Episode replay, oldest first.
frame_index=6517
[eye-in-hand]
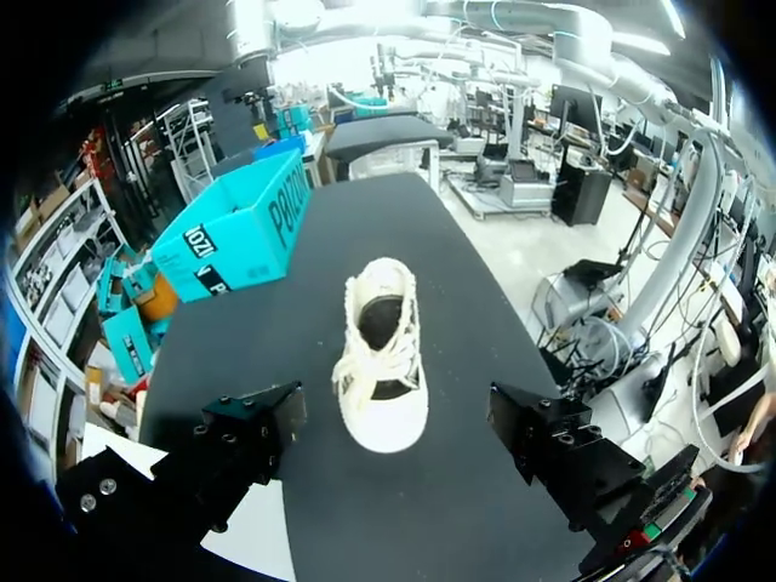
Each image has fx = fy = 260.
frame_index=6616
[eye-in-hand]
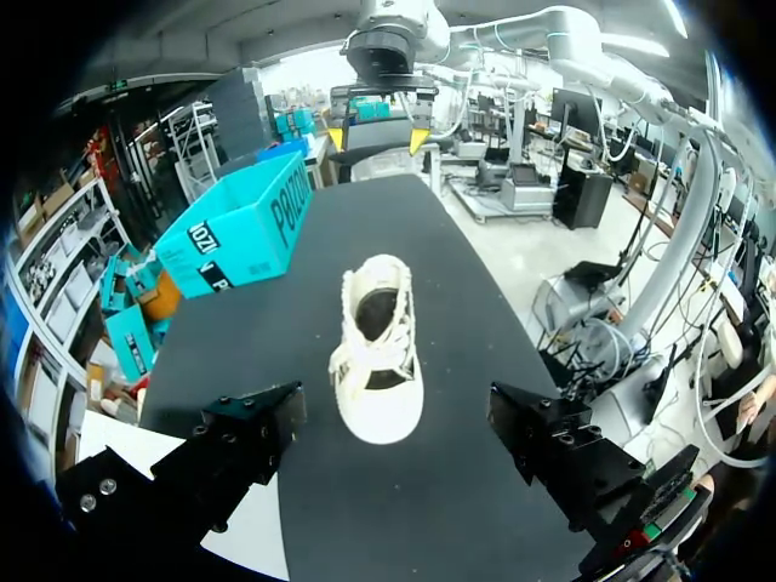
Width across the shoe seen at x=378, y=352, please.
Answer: 8.9 centimeters, roughly.
